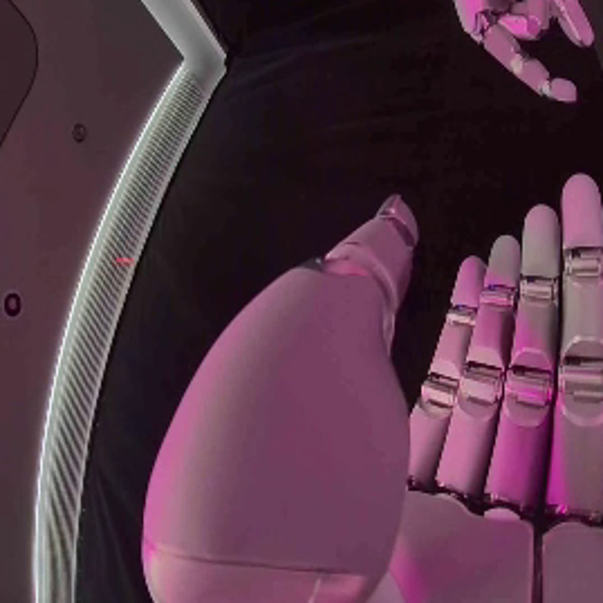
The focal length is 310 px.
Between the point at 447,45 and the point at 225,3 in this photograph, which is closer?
the point at 447,45

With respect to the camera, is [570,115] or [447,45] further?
[447,45]

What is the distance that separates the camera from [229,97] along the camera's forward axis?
4.287 feet

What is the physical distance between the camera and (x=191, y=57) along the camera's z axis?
4.450 feet

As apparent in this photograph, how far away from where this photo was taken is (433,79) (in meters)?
0.718

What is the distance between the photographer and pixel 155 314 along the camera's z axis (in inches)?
44.38

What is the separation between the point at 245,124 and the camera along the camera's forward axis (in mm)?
1149

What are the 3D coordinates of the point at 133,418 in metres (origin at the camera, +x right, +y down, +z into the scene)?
(-0.655, 0.340, 1.057)

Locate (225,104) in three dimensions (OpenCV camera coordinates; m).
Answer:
(-0.381, -0.724, 1.308)

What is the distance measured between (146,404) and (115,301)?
1.467 feet

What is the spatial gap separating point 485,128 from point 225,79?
1.295 metres

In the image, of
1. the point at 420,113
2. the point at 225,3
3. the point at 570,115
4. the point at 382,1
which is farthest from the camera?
the point at 225,3

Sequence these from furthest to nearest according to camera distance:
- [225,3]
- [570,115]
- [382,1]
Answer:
[225,3]
[382,1]
[570,115]

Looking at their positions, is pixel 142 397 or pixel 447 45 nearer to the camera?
pixel 447 45

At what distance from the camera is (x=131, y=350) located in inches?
45.96

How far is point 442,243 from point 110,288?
1.314m

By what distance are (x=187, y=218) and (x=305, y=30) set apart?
2.630ft

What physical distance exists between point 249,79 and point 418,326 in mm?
1183

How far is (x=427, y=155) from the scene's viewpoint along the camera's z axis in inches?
26.40

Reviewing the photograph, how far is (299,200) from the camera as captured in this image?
863mm

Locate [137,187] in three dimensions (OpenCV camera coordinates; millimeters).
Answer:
(-764, -410, 1284)

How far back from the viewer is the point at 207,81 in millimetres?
1442

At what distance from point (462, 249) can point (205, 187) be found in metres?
0.987
